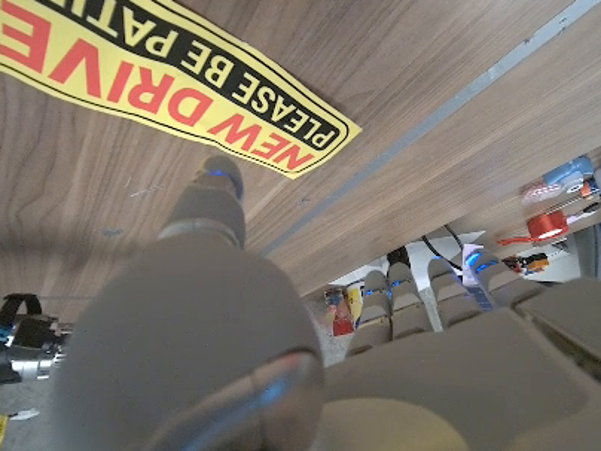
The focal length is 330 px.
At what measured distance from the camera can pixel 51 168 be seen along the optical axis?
0.317 metres

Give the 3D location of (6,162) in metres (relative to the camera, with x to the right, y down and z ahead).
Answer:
(-0.234, -0.044, 0.304)

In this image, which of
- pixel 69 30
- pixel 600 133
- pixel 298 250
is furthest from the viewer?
pixel 298 250

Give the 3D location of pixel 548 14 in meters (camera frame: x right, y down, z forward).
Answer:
(0.183, -0.142, 0.232)

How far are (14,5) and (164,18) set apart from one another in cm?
7.1

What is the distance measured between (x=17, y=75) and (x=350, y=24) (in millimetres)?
210

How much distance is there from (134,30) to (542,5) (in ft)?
0.887

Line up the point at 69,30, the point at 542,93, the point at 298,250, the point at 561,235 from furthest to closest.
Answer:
the point at 561,235, the point at 298,250, the point at 542,93, the point at 69,30

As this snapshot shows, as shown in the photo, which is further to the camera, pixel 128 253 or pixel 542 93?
pixel 128 253

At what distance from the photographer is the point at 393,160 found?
0.369 meters

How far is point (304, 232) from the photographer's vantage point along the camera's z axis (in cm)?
50.9

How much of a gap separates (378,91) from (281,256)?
1.177ft

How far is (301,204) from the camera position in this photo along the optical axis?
43.3 centimetres

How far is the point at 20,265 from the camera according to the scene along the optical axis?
476 millimetres

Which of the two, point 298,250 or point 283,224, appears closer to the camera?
point 283,224

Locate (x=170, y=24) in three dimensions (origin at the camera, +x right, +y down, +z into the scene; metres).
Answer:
(-0.074, -0.108, 0.215)

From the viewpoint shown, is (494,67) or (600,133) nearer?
(494,67)

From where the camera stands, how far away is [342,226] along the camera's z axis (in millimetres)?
511

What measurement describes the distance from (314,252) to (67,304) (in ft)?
1.461

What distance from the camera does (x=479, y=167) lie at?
1.341 ft

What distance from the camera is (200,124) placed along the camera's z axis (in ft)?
0.943

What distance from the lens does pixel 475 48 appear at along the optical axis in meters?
0.251

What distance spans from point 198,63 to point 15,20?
9.1cm
